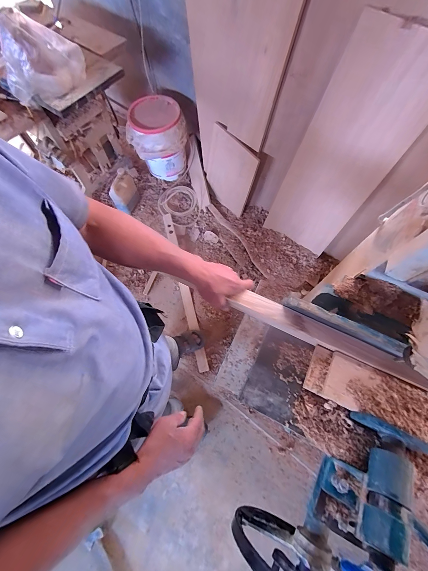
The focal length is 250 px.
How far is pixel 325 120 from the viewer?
109.2 centimetres

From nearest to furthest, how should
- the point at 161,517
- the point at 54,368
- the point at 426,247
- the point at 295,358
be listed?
the point at 54,368 < the point at 426,247 < the point at 295,358 < the point at 161,517

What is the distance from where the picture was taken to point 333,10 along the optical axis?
2.770ft

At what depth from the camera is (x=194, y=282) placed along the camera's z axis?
0.50m

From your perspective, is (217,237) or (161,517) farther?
(217,237)

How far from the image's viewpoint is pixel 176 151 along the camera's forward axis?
1494 mm

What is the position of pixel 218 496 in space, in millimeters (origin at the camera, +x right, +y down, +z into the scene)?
(19, 951, 1123)

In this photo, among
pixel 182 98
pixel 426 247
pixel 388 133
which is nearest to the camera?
pixel 426 247

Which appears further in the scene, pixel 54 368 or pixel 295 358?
pixel 295 358

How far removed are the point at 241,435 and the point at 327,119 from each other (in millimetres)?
1525

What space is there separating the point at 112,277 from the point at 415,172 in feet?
4.08

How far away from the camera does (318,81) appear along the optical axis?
3.307ft

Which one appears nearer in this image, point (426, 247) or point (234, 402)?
point (426, 247)

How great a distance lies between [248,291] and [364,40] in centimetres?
100.2

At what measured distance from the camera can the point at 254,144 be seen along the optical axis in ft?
4.24

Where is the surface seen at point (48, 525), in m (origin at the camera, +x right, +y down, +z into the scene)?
(-0.207, 0.300, 0.310)

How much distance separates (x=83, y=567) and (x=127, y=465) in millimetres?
1095

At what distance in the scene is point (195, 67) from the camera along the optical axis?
4.297 feet

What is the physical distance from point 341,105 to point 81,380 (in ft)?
4.35

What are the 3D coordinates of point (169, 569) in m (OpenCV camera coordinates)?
(-0.181, 1.160, 1.018)

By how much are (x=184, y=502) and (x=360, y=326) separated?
3.841 ft

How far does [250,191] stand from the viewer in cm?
150.1

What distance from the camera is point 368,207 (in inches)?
46.79
